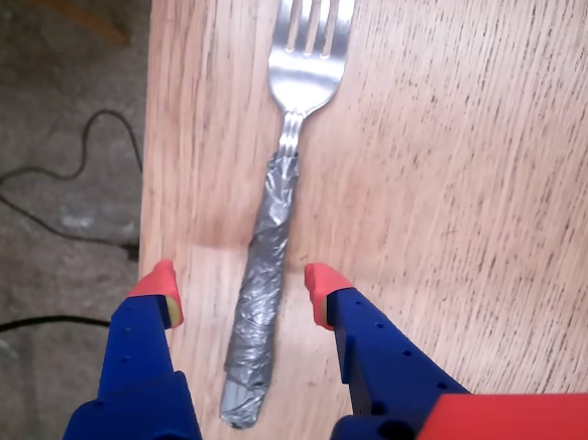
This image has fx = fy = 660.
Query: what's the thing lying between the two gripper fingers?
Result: a fork with a taped handle
Query: how far away is the point at 275,36 from the camera in this shot
Result: approximately 20.3cm
Query: The point at 557,15 is how far from the camera?
Result: approximately 20.1cm
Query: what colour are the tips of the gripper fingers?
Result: reddish orange
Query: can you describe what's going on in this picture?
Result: a metal fork with its handle wrapped in silvery tape is lying on a light wooden surface. a blue gripper with reddish-orange tips has one finger on either side of the handle. off to the left there's a grey floor with some black cable on it.
Query: Could you estimate how far the silver fork at 272,230 is from the camera?
Result: approximately 21.1cm
Query: The point at 484,356 is less than 50cm from camera, true? (Y/N)
Result: Y
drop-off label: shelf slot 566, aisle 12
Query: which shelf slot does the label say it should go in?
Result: it should go in shelf slot 566.
